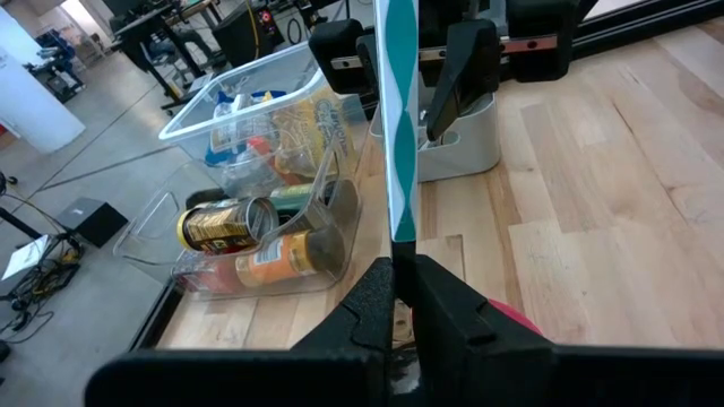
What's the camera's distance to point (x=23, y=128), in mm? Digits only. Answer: 4018
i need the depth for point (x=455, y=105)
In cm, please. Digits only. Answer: 24.2
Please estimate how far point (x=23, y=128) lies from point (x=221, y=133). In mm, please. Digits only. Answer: 5071
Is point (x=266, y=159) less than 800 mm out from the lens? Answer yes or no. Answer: yes
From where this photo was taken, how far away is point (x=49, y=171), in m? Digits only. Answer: 3.853
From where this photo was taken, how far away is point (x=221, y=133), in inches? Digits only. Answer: 20.2
